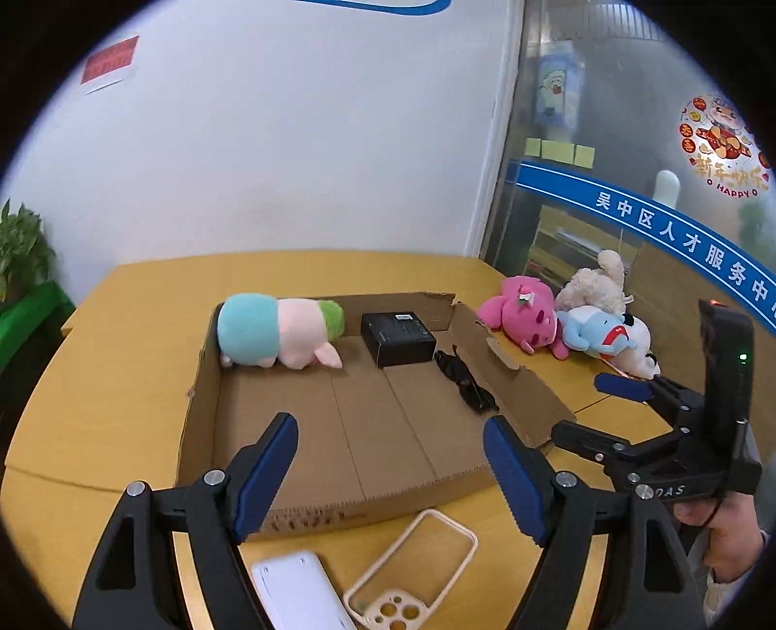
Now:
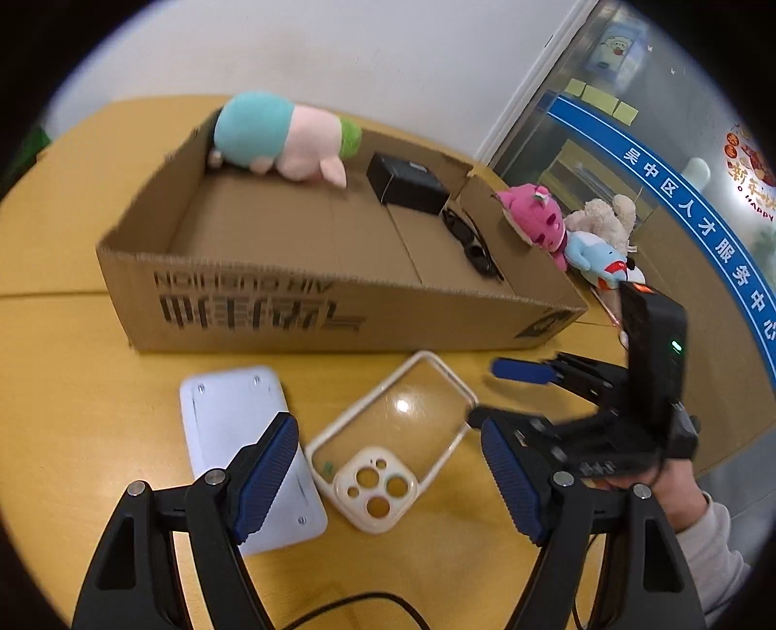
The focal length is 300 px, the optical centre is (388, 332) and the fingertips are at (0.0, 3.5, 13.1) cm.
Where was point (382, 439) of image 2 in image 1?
[398, 582]
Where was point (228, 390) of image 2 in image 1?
[284, 569]
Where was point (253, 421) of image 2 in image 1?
[305, 586]
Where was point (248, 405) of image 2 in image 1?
[299, 577]
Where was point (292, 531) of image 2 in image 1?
out of view
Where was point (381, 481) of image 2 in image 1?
[399, 611]
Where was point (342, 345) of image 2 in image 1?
[360, 523]
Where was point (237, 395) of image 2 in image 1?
[290, 571]
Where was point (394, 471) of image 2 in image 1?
[408, 603]
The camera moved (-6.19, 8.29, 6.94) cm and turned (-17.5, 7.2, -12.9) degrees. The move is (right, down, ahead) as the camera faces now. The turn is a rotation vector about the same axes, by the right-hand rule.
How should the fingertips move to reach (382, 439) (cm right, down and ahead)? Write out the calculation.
In image 1: (398, 582)
Lens distortion: too large to triangulate
Depth ≈ 20.1 cm
Right of the camera ≈ -0.5 cm
Down from the camera ≈ 7.5 cm
Offset = (right, down, depth) - fingertips = (-0.5, 7.5, 20.1) - (0.0, 3.5, 13.1) = (-0.5, 4.0, 7.0) cm
Between the fingers? no
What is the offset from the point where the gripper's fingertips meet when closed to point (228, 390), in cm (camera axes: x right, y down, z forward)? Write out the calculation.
In image 1: (284, 569)
Lens distortion: too large to triangulate
Depth ≈ 15.5 cm
Right of the camera ≈ -9.4 cm
Down from the camera ≈ 3.4 cm
Offset = (right, down, depth) - fingertips = (-9.4, 3.4, 15.5) - (0.0, 3.5, 13.1) = (-9.4, -0.1, 2.4) cm
Between the fingers? no
